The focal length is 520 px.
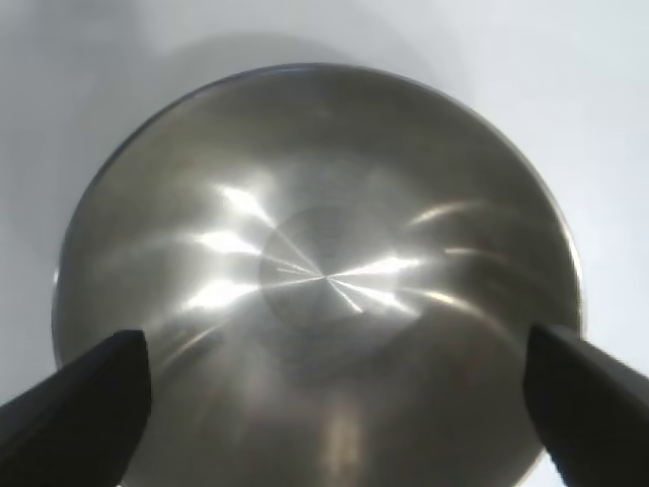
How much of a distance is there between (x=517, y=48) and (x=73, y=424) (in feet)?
0.927

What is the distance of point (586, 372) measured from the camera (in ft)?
0.318

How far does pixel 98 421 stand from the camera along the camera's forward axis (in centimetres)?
9.8

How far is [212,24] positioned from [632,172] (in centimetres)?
25.0

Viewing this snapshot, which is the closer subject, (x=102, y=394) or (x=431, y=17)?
(x=102, y=394)

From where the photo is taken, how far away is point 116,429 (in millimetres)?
105

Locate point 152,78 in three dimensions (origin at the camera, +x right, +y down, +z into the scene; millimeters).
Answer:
(-97, -85, 289)

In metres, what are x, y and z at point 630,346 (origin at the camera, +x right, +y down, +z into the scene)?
(0.178, 0.067, 0.309)

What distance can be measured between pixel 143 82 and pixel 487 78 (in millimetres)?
190

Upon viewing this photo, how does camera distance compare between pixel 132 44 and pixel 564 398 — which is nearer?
pixel 564 398

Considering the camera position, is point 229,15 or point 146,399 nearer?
point 146,399

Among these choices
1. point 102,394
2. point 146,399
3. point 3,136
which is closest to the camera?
point 102,394

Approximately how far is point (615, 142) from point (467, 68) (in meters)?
0.093

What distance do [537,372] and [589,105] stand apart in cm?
22.6

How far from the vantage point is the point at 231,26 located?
0.293m

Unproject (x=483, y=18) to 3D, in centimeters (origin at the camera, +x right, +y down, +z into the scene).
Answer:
(8.5, -11.7, 28.7)

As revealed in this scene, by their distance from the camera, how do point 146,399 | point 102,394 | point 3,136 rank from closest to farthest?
1. point 102,394
2. point 146,399
3. point 3,136

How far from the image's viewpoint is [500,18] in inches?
11.31

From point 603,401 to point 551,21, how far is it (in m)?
0.253

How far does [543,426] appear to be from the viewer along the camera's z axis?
0.376 feet

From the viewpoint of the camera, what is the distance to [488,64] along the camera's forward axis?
29.1cm

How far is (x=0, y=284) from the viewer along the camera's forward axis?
285 mm

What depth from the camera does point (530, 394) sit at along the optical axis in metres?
0.121
